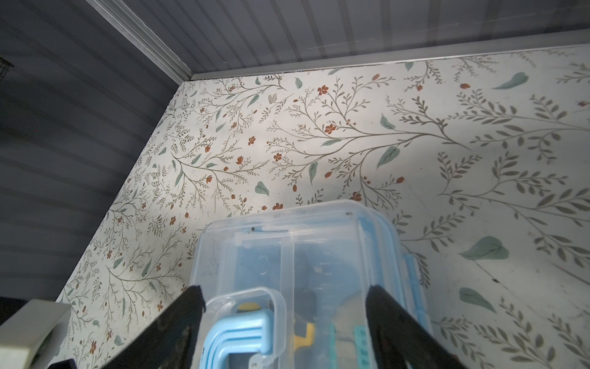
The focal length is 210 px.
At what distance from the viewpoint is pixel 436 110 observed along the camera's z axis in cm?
24.0

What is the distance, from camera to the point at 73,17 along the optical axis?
0.470m

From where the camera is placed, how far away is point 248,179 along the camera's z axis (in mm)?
345

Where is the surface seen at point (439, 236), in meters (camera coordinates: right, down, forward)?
(0.147, 0.050, 0.195)

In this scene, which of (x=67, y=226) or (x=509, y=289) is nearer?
(x=509, y=289)

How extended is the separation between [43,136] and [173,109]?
0.279 m

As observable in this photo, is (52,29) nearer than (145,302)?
No

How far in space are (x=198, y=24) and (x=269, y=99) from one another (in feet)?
0.820

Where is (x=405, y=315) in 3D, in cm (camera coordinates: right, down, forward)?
(4.4, 4.6, 7.4)

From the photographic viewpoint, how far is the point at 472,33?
0.265 meters

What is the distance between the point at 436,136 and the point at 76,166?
75.5 centimetres

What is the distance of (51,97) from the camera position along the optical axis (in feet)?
1.535

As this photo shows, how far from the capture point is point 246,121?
40.6 cm

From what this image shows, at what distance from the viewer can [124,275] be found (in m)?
0.412

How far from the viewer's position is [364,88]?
30.1 cm

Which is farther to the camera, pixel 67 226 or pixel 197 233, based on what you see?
pixel 67 226

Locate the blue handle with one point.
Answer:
(235, 338)

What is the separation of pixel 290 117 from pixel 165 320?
1.052 ft
